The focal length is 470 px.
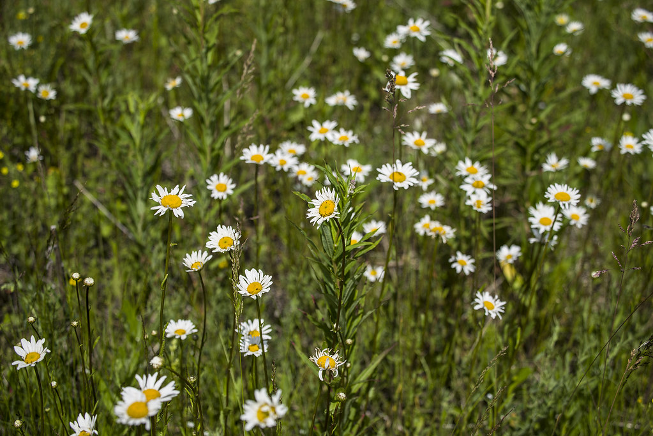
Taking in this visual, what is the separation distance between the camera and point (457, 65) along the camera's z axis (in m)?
2.96

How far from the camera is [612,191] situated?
3891 millimetres

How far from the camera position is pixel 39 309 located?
223cm

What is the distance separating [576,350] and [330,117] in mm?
2810

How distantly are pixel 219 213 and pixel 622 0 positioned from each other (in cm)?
635

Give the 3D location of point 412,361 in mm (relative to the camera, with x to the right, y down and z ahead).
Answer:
(489, 821, 2668)

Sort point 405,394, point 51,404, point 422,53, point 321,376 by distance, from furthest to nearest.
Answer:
point 422,53 → point 405,394 → point 51,404 → point 321,376

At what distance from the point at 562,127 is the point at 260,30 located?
2676mm

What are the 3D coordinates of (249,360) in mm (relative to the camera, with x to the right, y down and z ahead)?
(-435, 812, 2648)

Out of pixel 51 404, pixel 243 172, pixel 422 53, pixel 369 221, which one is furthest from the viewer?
pixel 422 53

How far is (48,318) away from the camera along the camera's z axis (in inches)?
84.9

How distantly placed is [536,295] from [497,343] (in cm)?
75

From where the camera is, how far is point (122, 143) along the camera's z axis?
315 centimetres

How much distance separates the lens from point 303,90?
12.1 ft

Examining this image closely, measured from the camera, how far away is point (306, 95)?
12.1 feet

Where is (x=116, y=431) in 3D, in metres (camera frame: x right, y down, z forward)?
(-0.98, 1.00, 2.17)

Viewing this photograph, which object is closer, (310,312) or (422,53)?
(310,312)

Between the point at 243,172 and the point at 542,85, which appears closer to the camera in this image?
the point at 542,85

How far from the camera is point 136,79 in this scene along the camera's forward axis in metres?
4.91

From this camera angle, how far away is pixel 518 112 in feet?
15.2

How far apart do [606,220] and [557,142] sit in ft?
2.56

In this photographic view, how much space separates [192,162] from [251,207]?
1279 mm
